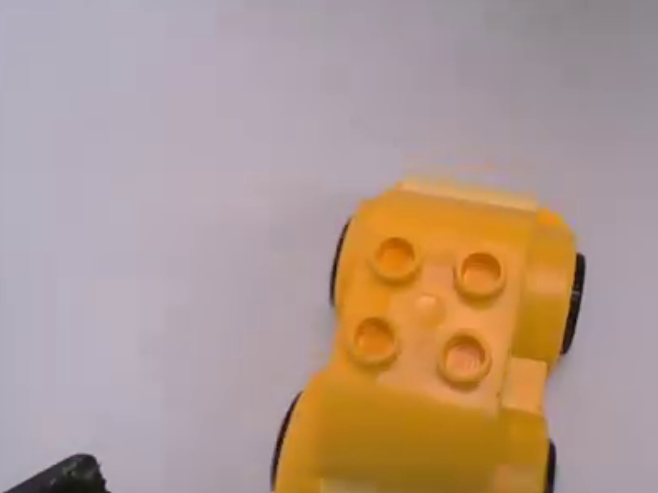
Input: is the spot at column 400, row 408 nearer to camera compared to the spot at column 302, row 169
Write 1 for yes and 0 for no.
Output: 1
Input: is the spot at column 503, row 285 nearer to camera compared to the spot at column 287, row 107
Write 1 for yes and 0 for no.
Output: 1
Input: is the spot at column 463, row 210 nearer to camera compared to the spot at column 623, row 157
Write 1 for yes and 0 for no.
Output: 1
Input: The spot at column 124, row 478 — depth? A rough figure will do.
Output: Roughly 177 mm
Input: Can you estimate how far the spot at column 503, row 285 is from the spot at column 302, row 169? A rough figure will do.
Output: Roughly 96 mm
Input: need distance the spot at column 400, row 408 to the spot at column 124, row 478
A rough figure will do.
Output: Roughly 89 mm
